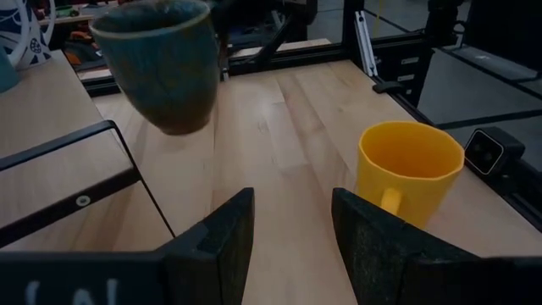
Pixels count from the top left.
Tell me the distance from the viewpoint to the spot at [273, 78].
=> 24.5 inches
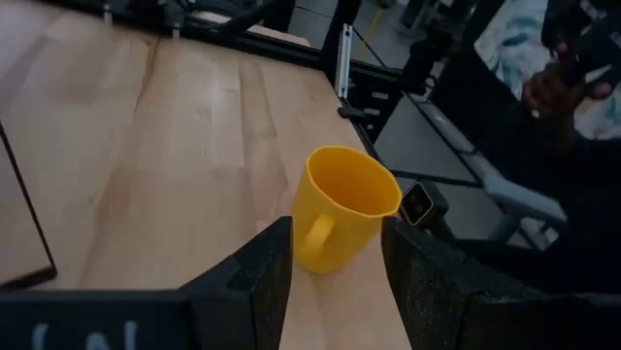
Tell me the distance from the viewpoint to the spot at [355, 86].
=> 29.1 inches
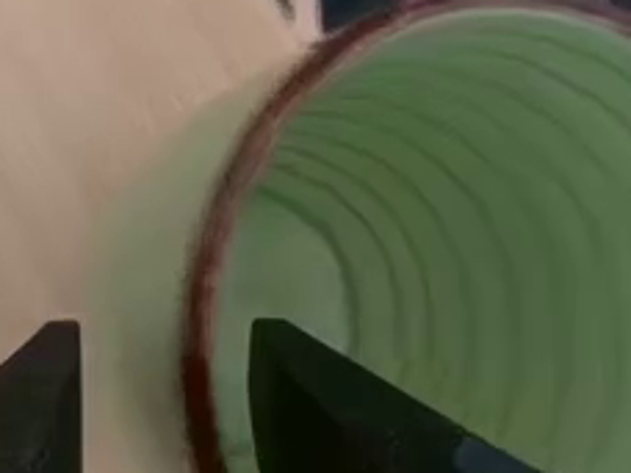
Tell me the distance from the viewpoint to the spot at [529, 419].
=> 6.2 inches
